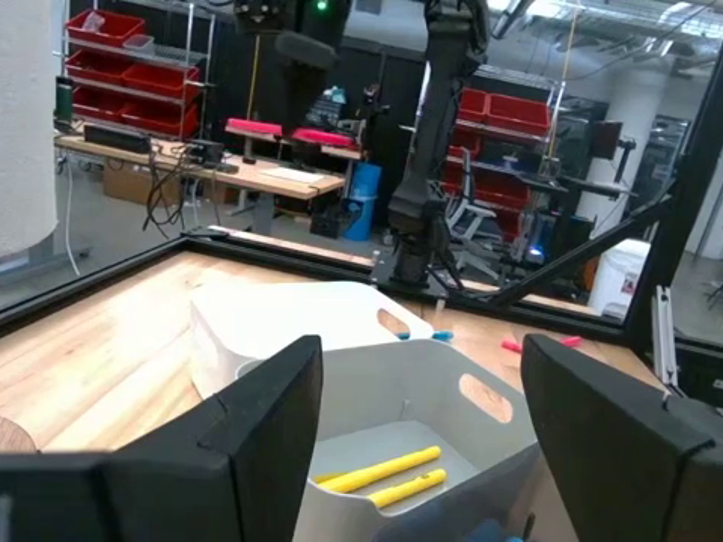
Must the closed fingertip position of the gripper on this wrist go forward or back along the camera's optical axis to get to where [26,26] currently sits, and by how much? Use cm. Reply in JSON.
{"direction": "forward", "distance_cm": 8.3}

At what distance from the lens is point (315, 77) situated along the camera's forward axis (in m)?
0.511

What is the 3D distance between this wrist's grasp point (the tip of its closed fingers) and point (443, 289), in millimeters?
680

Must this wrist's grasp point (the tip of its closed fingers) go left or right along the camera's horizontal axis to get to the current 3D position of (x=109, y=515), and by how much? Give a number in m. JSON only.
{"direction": "left", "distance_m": 0.034}

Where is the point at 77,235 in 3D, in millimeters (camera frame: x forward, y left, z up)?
(3254, 1855, 232)

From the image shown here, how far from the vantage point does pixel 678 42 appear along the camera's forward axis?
4259 mm

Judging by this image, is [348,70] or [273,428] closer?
[273,428]

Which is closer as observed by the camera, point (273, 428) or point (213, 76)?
point (273, 428)

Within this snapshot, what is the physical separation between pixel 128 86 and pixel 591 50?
14.079 ft

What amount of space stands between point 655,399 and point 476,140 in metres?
4.600

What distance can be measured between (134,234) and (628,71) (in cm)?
442.4

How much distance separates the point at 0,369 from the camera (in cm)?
41.3

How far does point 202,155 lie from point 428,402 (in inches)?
74.16

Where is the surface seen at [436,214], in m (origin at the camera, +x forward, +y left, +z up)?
(0.734, -0.113, 0.085)

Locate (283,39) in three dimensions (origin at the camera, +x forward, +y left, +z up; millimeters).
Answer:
(445, 70, 209)

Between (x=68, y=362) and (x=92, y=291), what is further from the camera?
(x=92, y=291)

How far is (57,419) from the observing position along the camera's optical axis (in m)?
0.370

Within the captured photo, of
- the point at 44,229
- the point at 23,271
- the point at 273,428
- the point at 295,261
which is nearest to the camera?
the point at 273,428

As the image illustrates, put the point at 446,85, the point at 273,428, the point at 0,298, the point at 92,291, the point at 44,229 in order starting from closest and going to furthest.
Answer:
1. the point at 273,428
2. the point at 44,229
3. the point at 92,291
4. the point at 446,85
5. the point at 0,298

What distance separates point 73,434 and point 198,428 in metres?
0.360

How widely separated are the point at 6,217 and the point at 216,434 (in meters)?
0.190

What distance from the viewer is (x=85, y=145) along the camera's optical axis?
2063 mm

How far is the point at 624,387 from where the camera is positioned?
0.248ft

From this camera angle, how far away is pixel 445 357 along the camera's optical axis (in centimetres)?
42.1

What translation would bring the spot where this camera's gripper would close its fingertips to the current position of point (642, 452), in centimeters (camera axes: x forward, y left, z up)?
(-4.5, -2.3, -0.5)

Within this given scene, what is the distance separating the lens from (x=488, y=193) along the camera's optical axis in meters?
4.433

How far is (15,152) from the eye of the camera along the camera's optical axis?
7.85 inches
